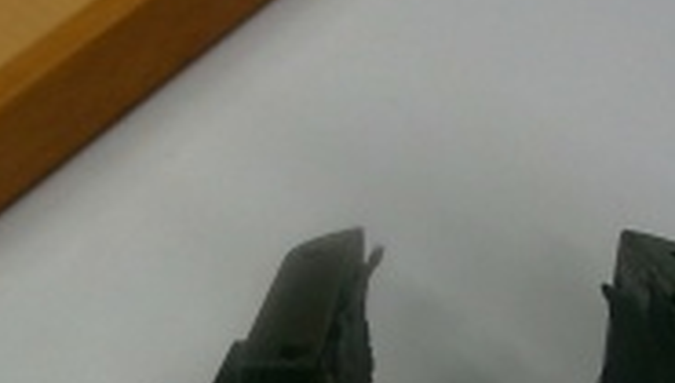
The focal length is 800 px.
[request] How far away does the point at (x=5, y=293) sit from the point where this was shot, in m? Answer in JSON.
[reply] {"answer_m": 0.148}
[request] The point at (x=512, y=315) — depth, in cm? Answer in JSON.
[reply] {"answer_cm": 13.2}
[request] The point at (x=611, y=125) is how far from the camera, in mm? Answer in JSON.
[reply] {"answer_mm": 153}
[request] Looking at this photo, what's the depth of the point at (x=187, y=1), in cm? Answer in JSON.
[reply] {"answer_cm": 16.8}
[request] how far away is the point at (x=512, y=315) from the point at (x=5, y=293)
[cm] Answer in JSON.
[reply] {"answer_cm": 9.1}
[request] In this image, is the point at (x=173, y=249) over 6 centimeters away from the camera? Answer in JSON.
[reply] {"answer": true}
